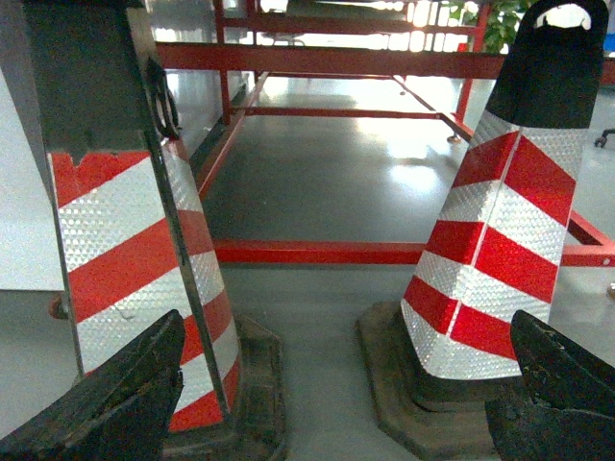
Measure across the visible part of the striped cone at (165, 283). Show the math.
Real span ≈ 18.8 cm
Edges: (71, 298), (220, 275)
Apparent span = √((220 - 71)² + (298 - 275)²) = 151 px
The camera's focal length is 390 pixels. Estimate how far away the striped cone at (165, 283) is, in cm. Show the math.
Distance from the camera = focal length · real span / apparent span = 390 · 18.8 / 151 = 48.6 cm
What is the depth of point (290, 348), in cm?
84.1
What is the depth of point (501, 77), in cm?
52.8
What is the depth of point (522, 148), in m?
0.504
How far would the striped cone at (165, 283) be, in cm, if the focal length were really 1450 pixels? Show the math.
Distance from the camera = focal length · real span / apparent span = 1450 · 18.8 / 151 = 180.5 cm
